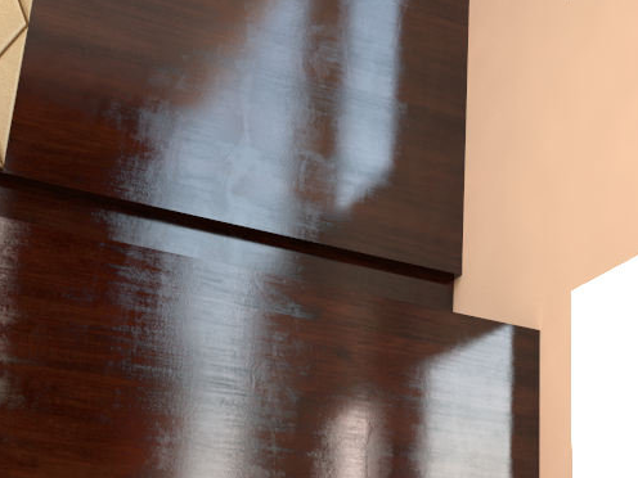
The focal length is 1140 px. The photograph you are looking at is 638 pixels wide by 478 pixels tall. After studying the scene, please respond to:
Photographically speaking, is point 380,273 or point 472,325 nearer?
point 472,325

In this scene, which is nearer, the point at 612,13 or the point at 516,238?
the point at 612,13

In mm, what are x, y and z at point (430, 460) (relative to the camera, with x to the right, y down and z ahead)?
(364, 725, 3682)

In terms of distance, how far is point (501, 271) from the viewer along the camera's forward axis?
439 centimetres

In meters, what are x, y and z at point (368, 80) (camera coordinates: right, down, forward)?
(0.21, -0.66, 4.86)

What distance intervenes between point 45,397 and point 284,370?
75cm

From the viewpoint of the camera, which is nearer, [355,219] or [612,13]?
[612,13]

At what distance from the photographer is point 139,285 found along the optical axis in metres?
3.51

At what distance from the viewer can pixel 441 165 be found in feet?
15.9

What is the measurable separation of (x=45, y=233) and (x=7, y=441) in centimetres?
65

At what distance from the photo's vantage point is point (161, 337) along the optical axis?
11.4 feet

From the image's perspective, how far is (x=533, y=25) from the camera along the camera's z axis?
459cm

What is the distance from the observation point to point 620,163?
378 centimetres

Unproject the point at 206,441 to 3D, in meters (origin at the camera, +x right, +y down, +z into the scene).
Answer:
(-0.34, 0.61, 3.42)

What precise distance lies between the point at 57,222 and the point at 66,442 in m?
1.15

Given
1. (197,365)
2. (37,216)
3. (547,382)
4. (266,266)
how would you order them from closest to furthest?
(197,365) < (547,382) < (37,216) < (266,266)

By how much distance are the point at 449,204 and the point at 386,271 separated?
0.42m

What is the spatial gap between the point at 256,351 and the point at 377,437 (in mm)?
482

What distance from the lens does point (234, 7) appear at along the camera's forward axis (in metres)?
4.73

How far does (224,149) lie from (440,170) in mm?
952

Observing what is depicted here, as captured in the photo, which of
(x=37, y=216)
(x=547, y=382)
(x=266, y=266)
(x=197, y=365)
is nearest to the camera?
(x=197, y=365)

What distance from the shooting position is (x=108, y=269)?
3495mm

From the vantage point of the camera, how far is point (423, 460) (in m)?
3.67
